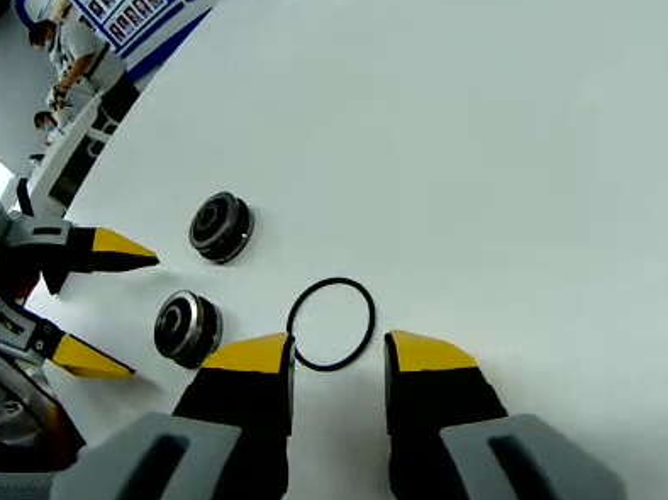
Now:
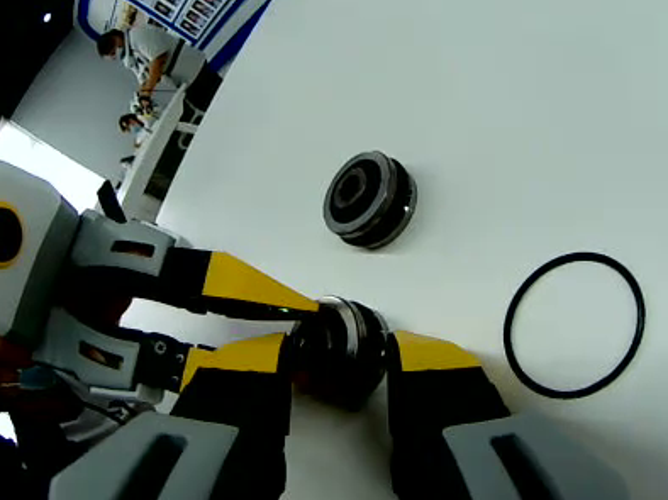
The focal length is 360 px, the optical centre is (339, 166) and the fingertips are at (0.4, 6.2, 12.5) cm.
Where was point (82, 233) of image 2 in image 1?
[11, 228]
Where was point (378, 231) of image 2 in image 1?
[222, 249]
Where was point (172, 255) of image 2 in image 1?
[72, 232]
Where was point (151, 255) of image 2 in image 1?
[59, 233]
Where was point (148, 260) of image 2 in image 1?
[58, 236]
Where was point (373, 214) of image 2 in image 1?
[219, 237]
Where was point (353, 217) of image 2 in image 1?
[206, 237]
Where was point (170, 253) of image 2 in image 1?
[71, 231]
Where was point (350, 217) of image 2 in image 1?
[204, 237]
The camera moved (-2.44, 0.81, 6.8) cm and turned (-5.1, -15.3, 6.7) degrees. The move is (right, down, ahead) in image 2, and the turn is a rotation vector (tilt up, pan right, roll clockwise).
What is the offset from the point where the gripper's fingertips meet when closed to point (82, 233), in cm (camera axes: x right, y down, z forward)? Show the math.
Match in image 1: (11, 228)
Lens distortion: too large to triangulate
Estimated depth ≈ 14.4 cm
Right of the camera ≈ -12.8 cm
Down from the camera ≈ 3.3 cm
Offset = (right, down, depth) - fingertips = (-12.8, 3.3, 14.4) - (0.4, 6.2, 12.5) = (-13.2, -2.9, 1.9) cm
Between the fingers? no
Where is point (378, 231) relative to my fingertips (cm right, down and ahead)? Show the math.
Match in image 1: (222, 249)
Lens distortion: too large to triangulate
Estimated depth ≈ 14.8 cm
Right of the camera = (x - centre x) * depth / focal length = (378 - 339) * 14.8 / 360 = 1.6 cm
Down from the camera = (y - centre y) * depth / focal length = (231 - 166) * 14.8 / 360 = 2.7 cm
Offset = (right, down, depth) - fingertips = (1.6, 2.7, 14.8) - (0.4, 6.2, 12.5) = (1.2, -3.5, 2.3) cm
Between the fingers? no
